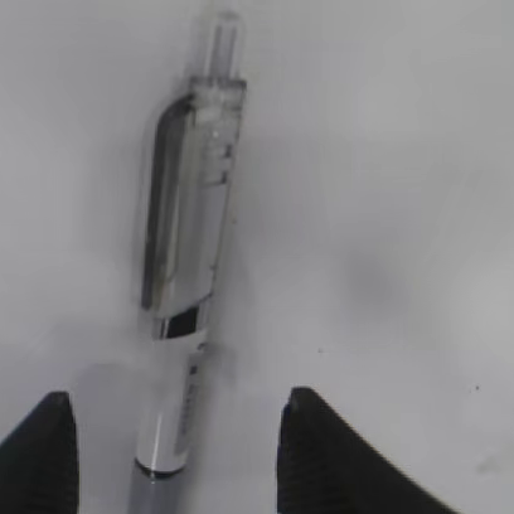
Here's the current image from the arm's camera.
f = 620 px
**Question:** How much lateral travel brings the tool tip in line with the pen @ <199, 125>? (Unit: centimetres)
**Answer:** Right: 0.5cm.

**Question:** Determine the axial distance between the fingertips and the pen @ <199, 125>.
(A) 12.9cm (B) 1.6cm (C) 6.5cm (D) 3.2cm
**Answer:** (B) 1.6cm

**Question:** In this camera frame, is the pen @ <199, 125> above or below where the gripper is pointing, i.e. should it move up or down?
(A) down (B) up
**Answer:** (B) up

